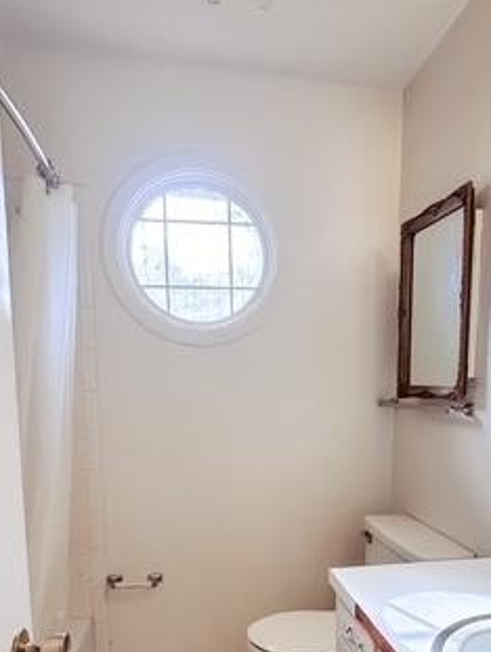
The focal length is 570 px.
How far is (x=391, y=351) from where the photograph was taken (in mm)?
2446

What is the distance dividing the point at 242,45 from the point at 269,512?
175 centimetres

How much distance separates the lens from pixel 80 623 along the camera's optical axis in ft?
6.99

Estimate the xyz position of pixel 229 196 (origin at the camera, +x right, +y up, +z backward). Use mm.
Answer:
(-48, 483, -2489)

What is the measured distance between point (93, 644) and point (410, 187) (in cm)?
224

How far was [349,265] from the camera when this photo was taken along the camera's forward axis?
2.47 metres

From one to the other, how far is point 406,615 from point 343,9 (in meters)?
1.88

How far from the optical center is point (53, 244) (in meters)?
2.04

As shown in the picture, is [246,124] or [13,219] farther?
[246,124]

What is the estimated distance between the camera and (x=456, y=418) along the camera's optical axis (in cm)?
186

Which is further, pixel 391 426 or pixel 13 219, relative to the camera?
pixel 391 426

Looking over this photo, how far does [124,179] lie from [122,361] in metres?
0.68

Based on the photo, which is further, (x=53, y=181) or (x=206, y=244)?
(x=206, y=244)

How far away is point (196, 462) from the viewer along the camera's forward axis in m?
2.32

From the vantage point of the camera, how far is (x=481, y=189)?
184 centimetres

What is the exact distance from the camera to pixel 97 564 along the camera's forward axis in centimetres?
223

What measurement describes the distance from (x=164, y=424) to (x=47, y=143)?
111cm

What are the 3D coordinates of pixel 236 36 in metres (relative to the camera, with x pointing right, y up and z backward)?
(-0.01, 0.95, -2.28)

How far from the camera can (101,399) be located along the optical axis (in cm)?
230

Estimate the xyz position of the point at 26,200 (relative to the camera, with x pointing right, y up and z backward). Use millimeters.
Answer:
(-682, 363, -2034)

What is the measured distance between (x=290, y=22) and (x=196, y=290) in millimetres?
957
